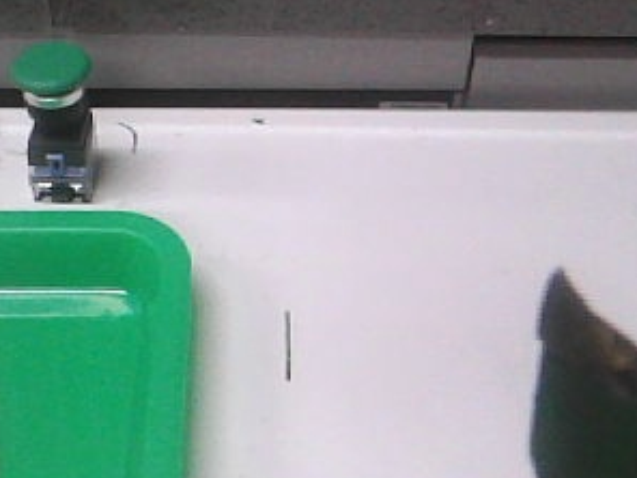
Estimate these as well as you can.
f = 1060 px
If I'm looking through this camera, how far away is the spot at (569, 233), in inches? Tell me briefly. Seen from the camera, the spot at (569, 233) lies at a depth of 20.8 in.
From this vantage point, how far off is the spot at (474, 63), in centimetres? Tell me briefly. The spot at (474, 63) lies at roughly 58.1 cm from the camera.
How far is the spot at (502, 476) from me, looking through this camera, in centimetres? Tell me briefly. The spot at (502, 476) sits 43.4 cm from the camera.
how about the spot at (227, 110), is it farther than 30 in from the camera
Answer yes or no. no
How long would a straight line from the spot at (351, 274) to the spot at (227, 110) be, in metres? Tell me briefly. The Euclidean distance from the spot at (351, 274) to the spot at (227, 110) measures 0.138 m.
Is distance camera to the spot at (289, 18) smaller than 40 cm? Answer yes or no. no
